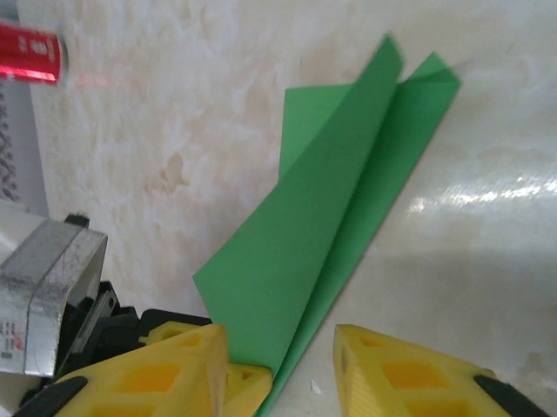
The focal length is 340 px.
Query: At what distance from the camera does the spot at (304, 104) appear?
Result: The z-distance from the camera to the spot at (304, 104) is 159 millimetres.
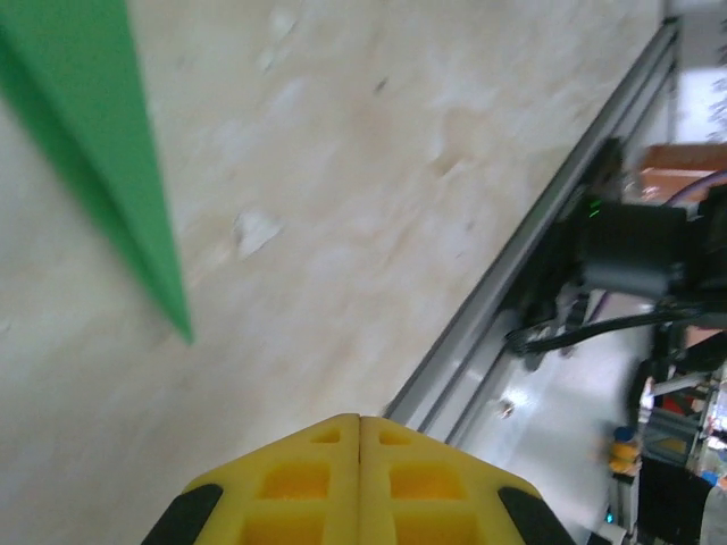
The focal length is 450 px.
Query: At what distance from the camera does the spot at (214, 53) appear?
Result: The z-distance from the camera to the spot at (214, 53) is 109 millimetres.
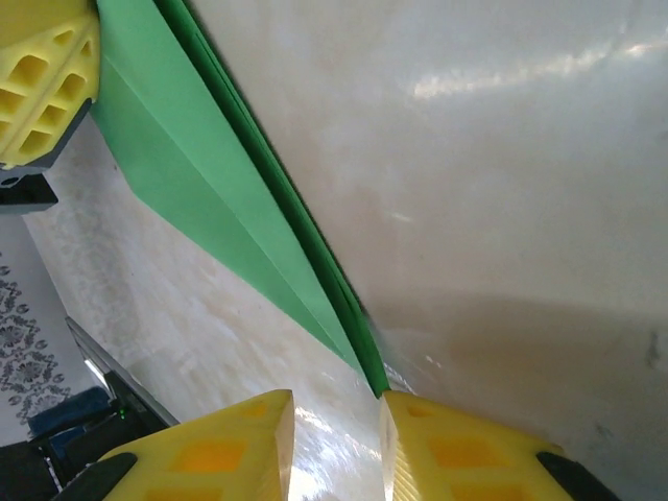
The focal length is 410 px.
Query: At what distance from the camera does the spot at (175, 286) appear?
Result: The z-distance from the camera to the spot at (175, 286) is 182 millimetres.
